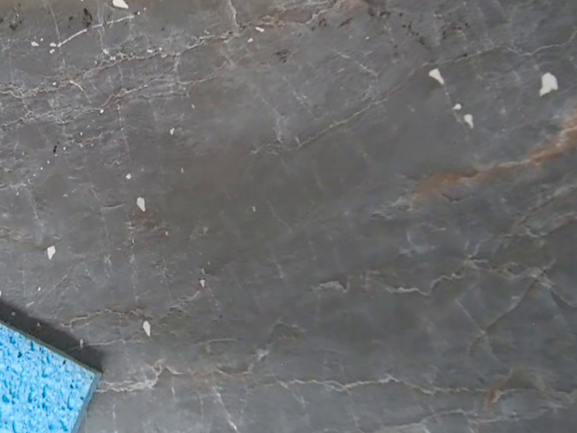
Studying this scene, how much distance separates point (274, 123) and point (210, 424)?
0.453 feet

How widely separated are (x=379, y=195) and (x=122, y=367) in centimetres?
14.3

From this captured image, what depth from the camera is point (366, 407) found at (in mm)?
241

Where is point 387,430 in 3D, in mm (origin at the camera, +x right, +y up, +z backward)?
(39, -87, -241)

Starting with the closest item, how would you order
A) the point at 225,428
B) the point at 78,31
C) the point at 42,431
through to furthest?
the point at 42,431, the point at 225,428, the point at 78,31

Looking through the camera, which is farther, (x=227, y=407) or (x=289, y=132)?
(x=289, y=132)

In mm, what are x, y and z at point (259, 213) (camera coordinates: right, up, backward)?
(-15, 1, -248)

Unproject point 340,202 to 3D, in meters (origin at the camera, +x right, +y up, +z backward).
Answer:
(0.021, 0.006, -0.257)

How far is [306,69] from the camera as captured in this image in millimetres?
267

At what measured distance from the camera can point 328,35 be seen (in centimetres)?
27.2

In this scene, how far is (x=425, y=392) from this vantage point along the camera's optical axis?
24.7 cm

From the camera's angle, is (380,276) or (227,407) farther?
(380,276)

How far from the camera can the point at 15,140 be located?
23.0 centimetres

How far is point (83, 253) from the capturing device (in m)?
0.227

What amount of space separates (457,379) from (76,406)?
6.56 inches

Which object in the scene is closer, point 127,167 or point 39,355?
point 39,355

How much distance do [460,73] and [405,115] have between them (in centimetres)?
3.2

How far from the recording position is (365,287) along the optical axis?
251 mm

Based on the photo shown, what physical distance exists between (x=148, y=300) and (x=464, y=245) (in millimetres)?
145

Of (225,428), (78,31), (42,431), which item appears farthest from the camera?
(78,31)

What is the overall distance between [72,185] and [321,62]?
13.8cm

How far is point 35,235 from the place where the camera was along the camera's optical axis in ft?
0.733

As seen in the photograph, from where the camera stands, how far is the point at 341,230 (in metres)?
0.254
